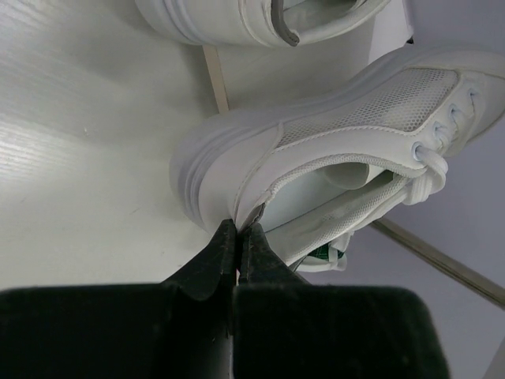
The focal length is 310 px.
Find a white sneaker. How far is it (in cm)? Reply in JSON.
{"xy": [263, 23], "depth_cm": 11.6}
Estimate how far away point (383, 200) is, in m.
0.172
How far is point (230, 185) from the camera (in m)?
0.141
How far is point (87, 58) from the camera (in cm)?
20.7
